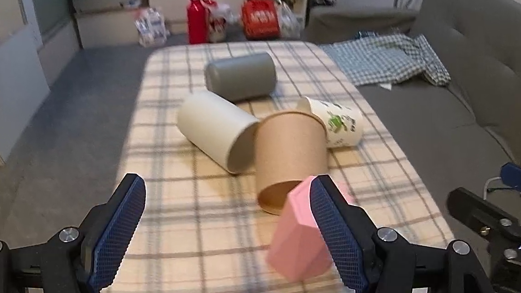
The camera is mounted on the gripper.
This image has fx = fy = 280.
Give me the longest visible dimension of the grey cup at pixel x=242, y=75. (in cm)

11.0

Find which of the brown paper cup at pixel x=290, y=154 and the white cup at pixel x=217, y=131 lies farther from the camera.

white cup

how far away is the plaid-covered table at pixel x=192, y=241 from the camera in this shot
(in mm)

263

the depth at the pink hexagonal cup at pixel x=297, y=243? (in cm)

19.2

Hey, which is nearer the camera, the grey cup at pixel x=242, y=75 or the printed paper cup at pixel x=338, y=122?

printed paper cup

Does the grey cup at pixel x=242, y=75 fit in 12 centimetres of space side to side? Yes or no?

yes

